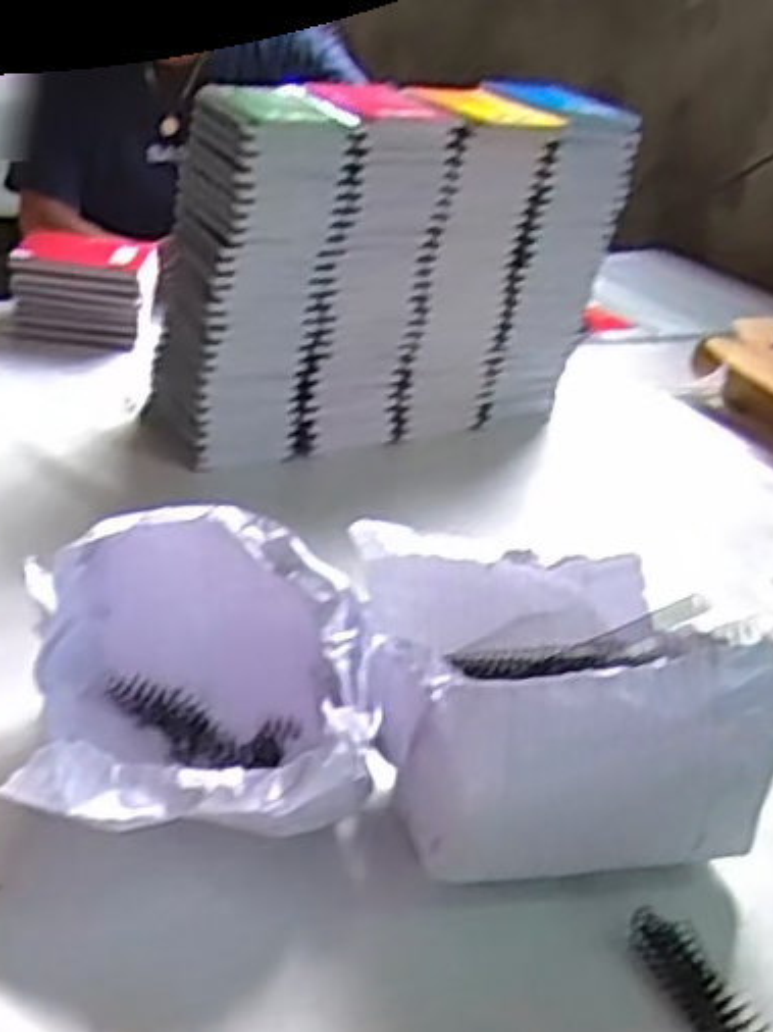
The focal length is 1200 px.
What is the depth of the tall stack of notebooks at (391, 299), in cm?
106.0
